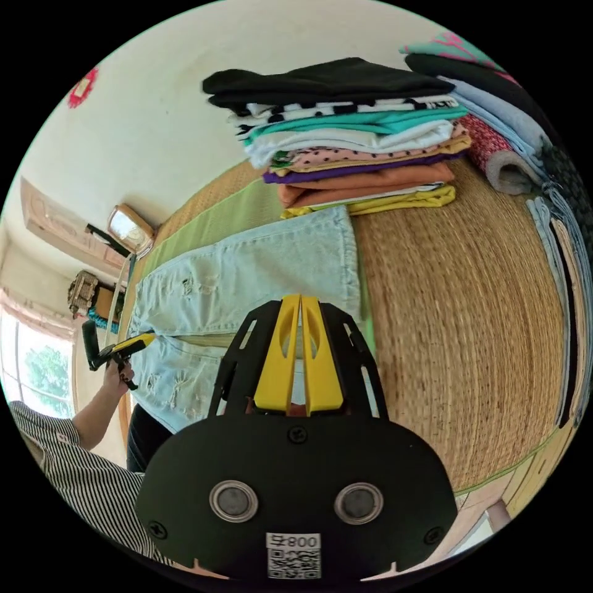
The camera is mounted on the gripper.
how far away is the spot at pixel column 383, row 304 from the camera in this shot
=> About 23.6 cm
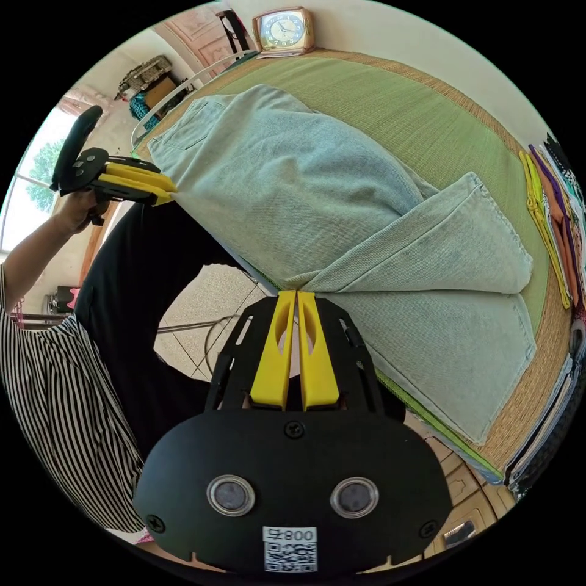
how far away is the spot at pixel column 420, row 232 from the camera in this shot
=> About 12.3 cm
